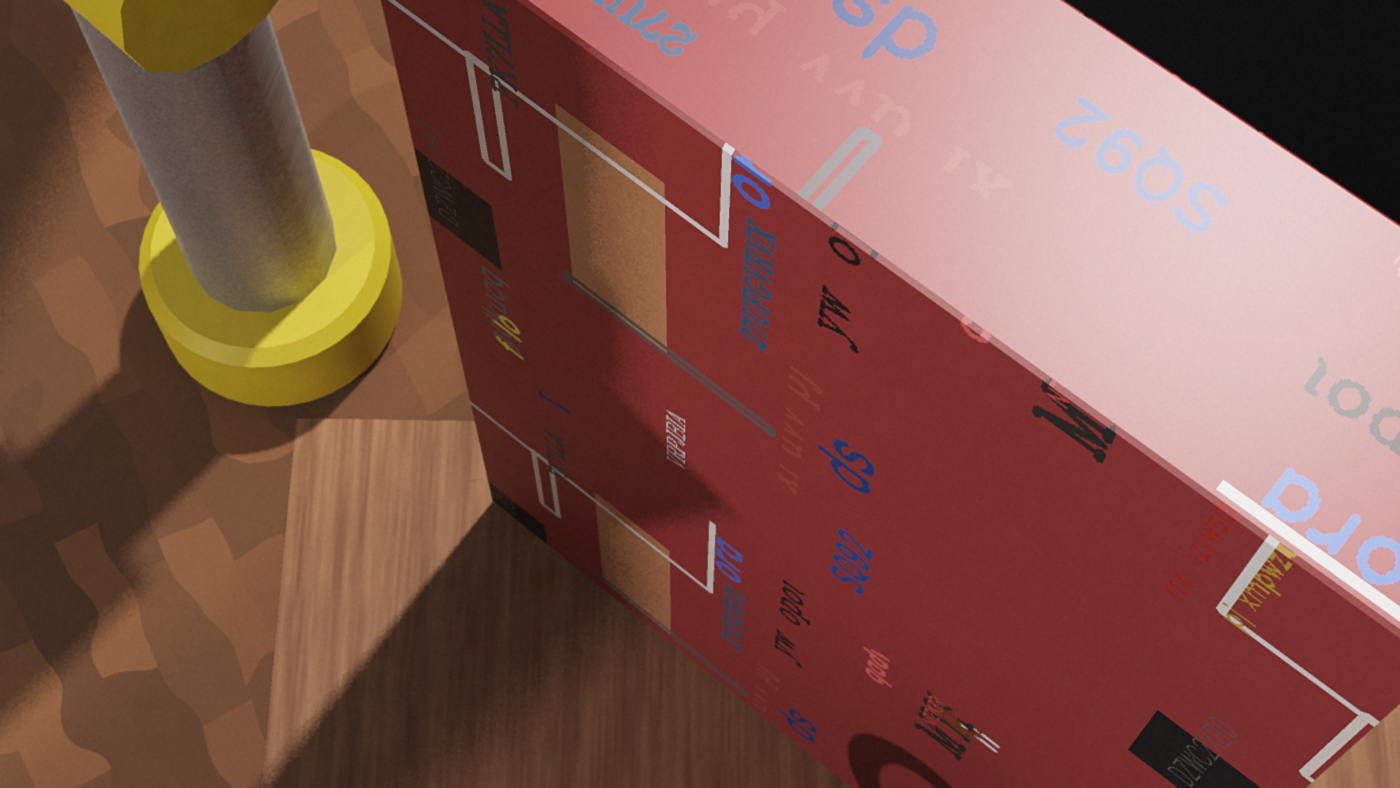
What's the distance from my viewpoint to the point at 282,404? Answer: 24.5 inches
So how far away from us is the point at 176,353 in this picture? Answer: 24.4 inches
Is the point at 604,589 or the point at 776,150 the nearer one? Answer: the point at 776,150
Checking: how far is the point at 842,762 from my camera right now? Answer: 22.5 inches
